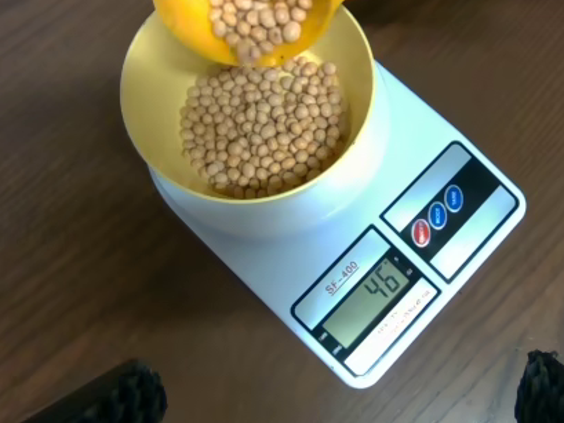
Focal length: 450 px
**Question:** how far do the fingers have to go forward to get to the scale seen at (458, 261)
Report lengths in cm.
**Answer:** ~15.4 cm

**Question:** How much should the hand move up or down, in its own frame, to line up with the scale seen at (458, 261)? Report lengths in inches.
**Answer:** down 2.3 in

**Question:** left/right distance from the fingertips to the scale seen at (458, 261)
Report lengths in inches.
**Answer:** right 2.6 in

